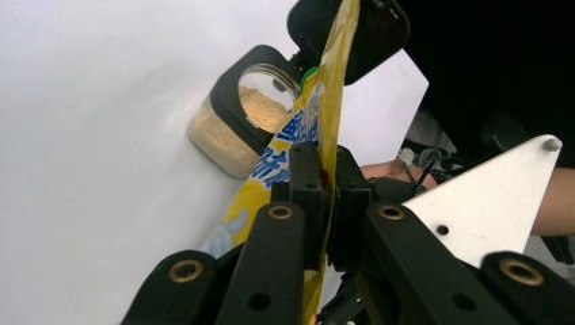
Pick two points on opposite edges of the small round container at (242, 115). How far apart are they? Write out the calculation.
True size ≈ 10.3 cm
Opposite edges: (212, 158), (282, 57)
Size in the image = √((282 − 212)² + (158 − 57)²) = 123 px
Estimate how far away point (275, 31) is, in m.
0.35
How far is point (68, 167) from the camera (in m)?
0.21
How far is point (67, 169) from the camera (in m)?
0.21
